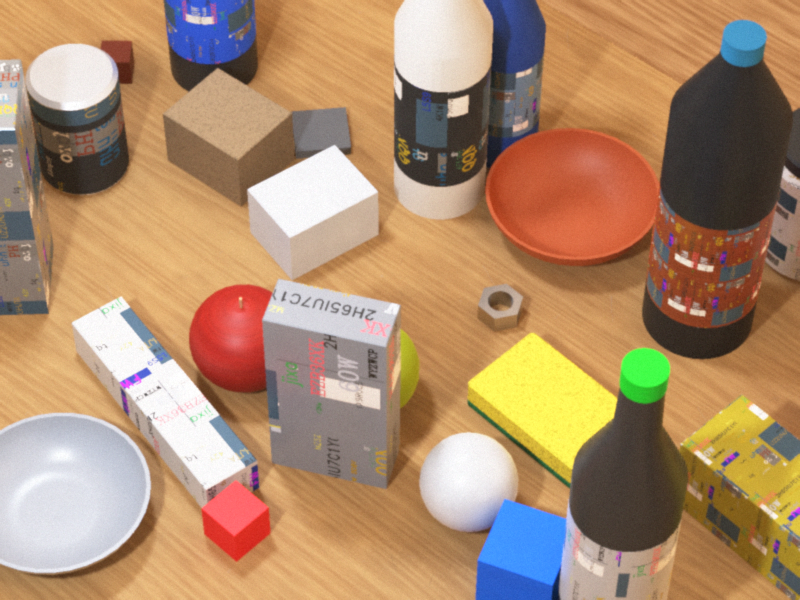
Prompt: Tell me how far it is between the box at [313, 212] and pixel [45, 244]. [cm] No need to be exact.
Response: 21

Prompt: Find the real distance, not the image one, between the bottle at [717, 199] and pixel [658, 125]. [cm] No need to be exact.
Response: 31

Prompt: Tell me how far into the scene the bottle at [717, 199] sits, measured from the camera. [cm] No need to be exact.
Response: 165

